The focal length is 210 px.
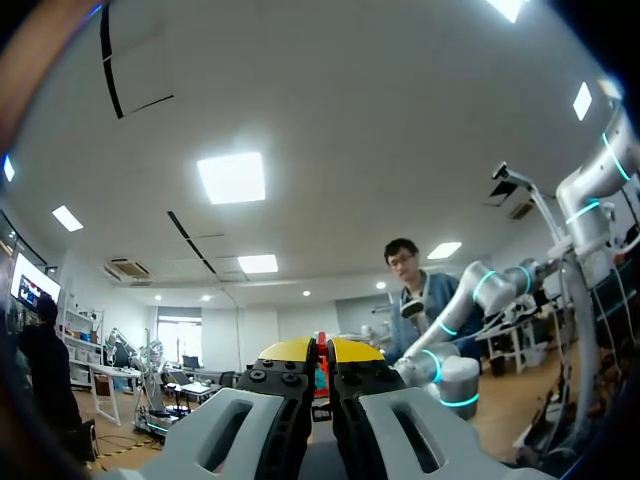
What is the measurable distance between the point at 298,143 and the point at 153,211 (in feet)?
5.999

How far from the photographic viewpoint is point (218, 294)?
4.017 meters

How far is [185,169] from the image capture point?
1.520 metres

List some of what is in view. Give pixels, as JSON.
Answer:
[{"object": "red tape", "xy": [322, 353]}]

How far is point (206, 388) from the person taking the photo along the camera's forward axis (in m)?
1.792

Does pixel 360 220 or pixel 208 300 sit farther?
pixel 208 300

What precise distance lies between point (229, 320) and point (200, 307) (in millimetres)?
921

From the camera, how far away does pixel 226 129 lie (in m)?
1.315

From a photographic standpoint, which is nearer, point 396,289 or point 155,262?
point 155,262

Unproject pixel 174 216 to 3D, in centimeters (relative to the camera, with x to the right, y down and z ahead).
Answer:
(-174.5, -36.2, 198.9)

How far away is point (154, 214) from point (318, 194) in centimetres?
195.3

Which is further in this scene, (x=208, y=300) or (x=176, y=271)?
(x=208, y=300)

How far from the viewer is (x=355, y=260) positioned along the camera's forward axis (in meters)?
3.767

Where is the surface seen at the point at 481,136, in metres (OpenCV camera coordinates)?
(1.627, -1.158, 1.521)

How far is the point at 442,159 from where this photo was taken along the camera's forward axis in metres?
1.840

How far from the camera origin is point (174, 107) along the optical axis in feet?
3.245

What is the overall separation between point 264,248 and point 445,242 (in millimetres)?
3295

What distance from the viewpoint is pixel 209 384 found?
198.6cm
